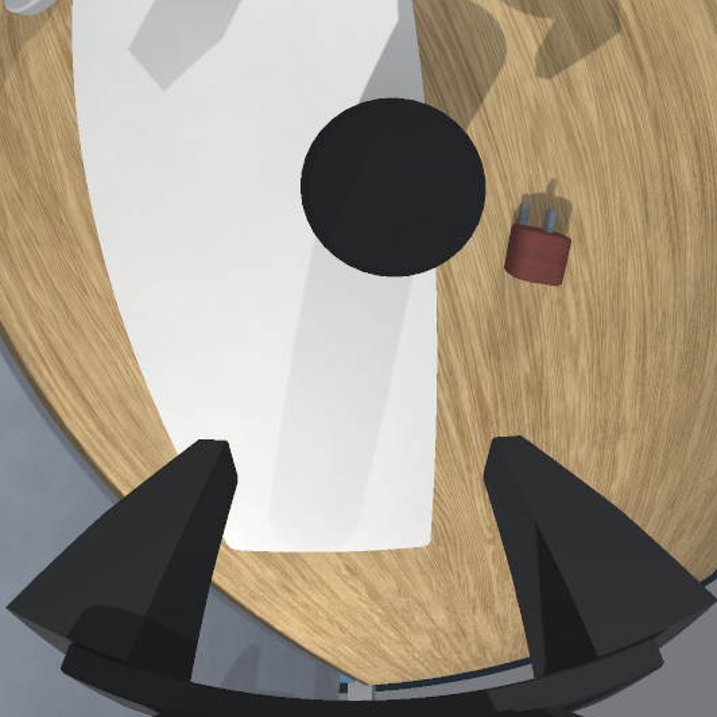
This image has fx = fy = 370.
Q1. Please give distance of the plug at (537, 250) from the can at (392, 188). In cm, please. Number only.
A1. 13.8

Q2. In terms of distance to the camera, which is greater: the plug at (537, 250) or the can at (392, 188)?
A2. plug

Q3. Hey, which is nearer the camera, the spot at pixel (165, 415) or the spot at pixel (704, 504)?
A3. spot at pixel (165, 415)

Q4. Tell me how far into the scene the spot at pixel (274, 157) sits, measured from the camera. In cm, please. Number only.
A4. 21.6

Q5. Taking depth into account, what's the distance between the spot at pixel (704, 504) and the spot at pixel (309, 417), in cm? Number only.
A5. 68.7

